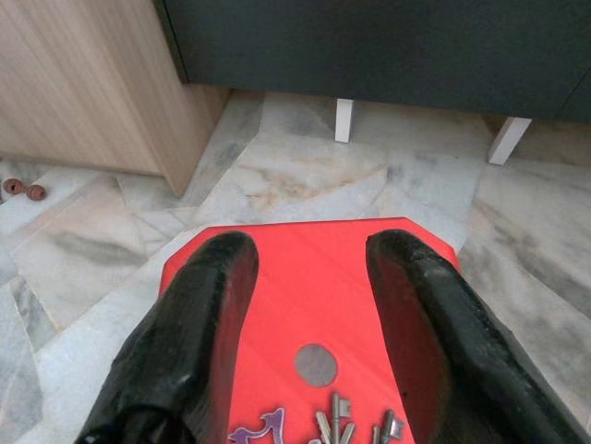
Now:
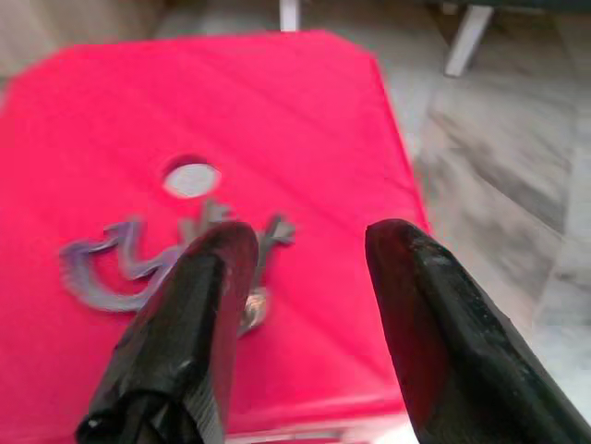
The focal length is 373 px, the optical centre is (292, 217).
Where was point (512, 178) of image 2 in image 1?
[558, 271]
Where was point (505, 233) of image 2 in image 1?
[552, 330]
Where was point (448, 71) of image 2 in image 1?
[492, 160]
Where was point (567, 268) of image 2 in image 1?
out of view
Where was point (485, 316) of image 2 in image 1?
on the gripper
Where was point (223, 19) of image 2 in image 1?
[281, 105]
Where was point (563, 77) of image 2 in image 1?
out of view
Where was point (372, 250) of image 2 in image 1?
on the gripper
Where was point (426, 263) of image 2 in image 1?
on the gripper
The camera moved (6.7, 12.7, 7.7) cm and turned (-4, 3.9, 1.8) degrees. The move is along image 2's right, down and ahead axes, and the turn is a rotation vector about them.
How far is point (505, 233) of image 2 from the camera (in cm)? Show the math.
In image 1: (552, 330)
Lens distortion: small
With the camera's turn undone = (552, 330) rotated by (4, -3.9, -1.8) degrees = (515, 291)
Parallax in y = 291 - 233 = 58 px
Pixels from centre = 291 - 217 = 74 px
Depth = (focal length × move down - pixels from centre × move ahead) / parallax = (373 × 12.7 - 74 × 7.7) / 58 = (4737.1 - 569.8) / 58 = 4167.3 / 58 = 71.9 cm
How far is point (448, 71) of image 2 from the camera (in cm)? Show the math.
In image 1: (492, 160)
Lens distortion: small
With the camera's turn undone = (492, 160) rotated by (4, -3.9, -1.8) degrees = (461, 130)
Parallax in y = 130 - 71 = 59 px
Pixels from centre = 130 - 217 = -87 px
Depth = (focal length × move down - pixels from centre × move ahead) / parallax = (373 × 12.7 - (-87) × 7.7) / 59 = (4737.1 - (-669.9)) / 59 = 5407 / 59 = 91.6 cm
